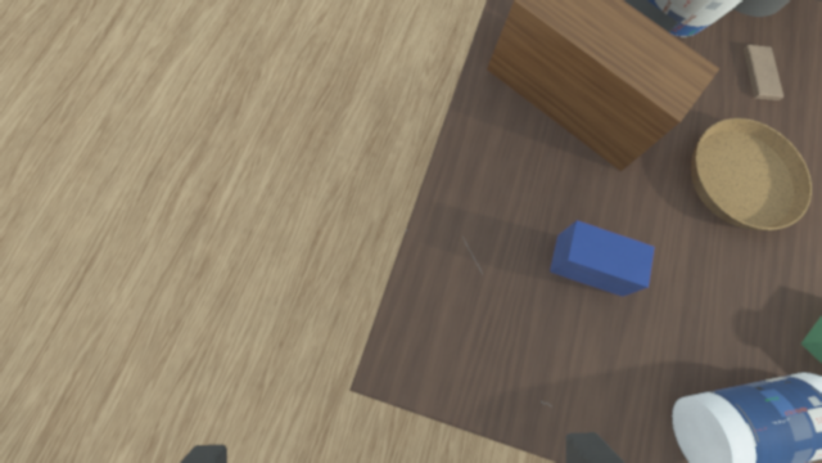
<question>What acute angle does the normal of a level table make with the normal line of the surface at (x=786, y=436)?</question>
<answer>About 9 degrees.</answer>
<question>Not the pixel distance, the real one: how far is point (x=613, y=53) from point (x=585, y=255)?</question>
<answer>About 13.9 centimetres.</answer>
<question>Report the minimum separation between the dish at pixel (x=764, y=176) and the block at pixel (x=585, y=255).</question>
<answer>About 8.0 centimetres.</answer>
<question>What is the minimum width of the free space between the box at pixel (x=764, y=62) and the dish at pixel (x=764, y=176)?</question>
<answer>About 3.9 centimetres.</answer>
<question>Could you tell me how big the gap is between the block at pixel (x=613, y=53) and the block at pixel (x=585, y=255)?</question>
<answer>About 7.1 centimetres.</answer>
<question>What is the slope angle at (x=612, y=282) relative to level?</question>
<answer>About 89 degrees.</answer>
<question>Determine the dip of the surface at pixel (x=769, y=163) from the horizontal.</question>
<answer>About 0 degrees.</answer>
